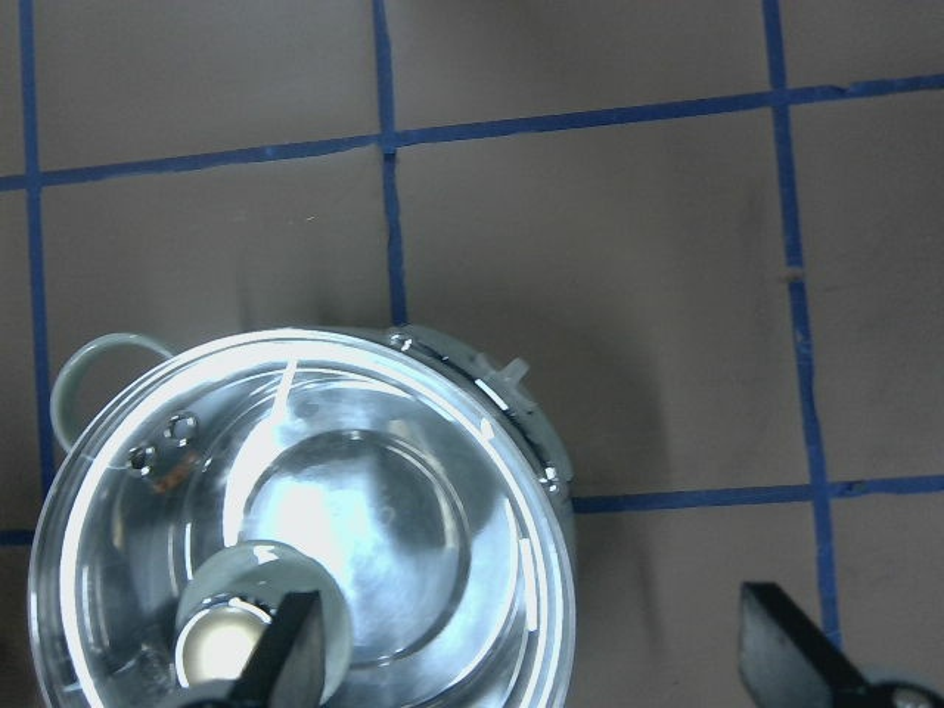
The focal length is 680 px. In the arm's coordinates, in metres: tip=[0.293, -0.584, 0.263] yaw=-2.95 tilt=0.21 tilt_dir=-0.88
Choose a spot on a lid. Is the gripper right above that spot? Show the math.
Lid: at (326, 446)
Spot straight below the gripper: (537, 519)
Error right in the picture: about -0.118 m
Error up in the picture: about 0.030 m
Picture right, in the arm's axes = (cos(yaw), sin(yaw)) = (cos(-2.95), sin(-2.95)) = (-0.982, -0.190)
Picture up, in the arm's axes = (-sin(yaw), cos(yaw)) = (0.190, -0.982)
Move = error right * picture right + error up * picture up = -0.118 * (-0.982, -0.190) + 0.030 * (0.190, -0.982) = (0.122, -0.007) m
Target = tip + move = (0.293, -0.584) + (0.122, -0.007) = (0.415, -0.591) m
Length of the move = sqrt(0.122^2 + (-0.007)^2) = 0.122 m
Lined up (within 0.02 m)? 0.122 >= 0.02, so no
